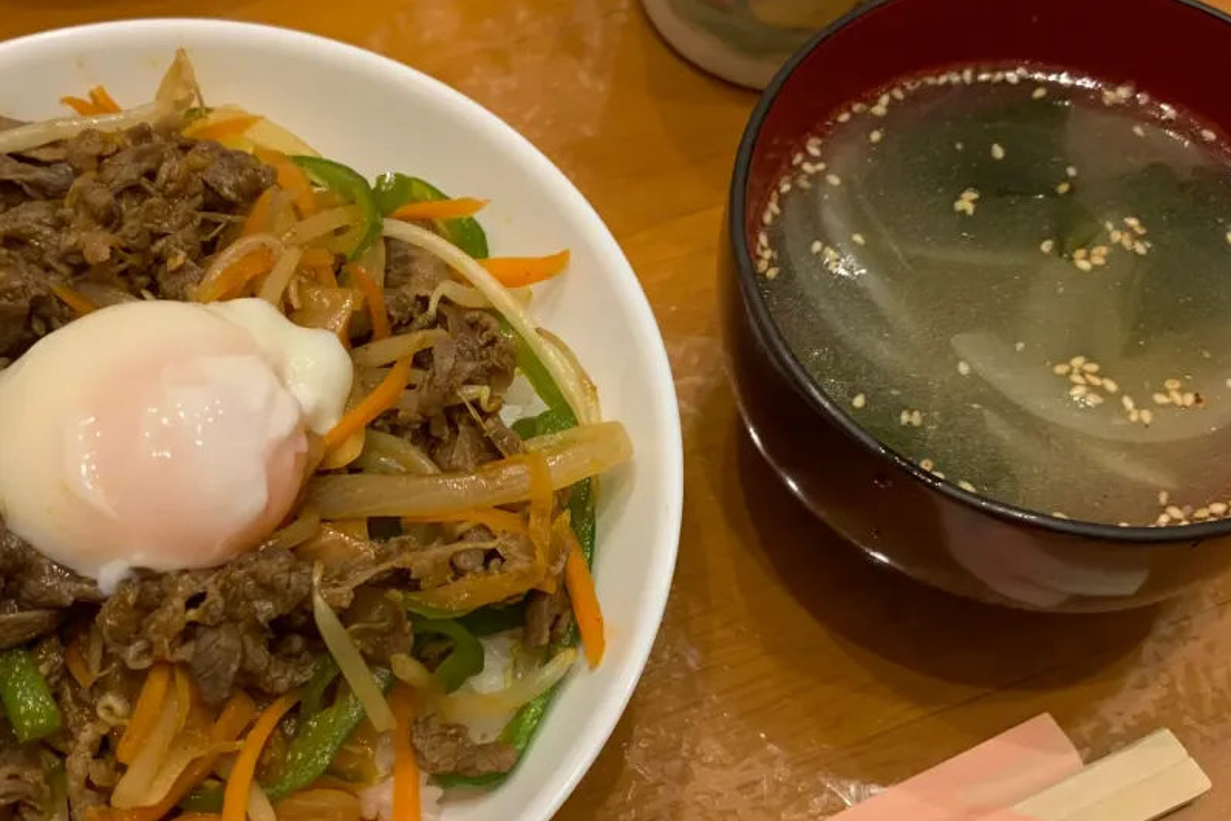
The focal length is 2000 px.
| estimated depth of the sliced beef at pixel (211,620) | 35.6 centimetres |
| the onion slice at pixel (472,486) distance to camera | 37.6 centimetres |
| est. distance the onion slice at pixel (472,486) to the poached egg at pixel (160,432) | 6.0 centimetres |
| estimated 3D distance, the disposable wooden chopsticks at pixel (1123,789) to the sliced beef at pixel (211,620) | 17.7 centimetres |
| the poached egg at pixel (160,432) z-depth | 35.7 centimetres |
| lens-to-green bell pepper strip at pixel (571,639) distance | 38.3 centimetres |
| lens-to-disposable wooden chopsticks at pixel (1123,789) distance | 38.5 centimetres |
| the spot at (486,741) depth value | 37.5 centimetres |
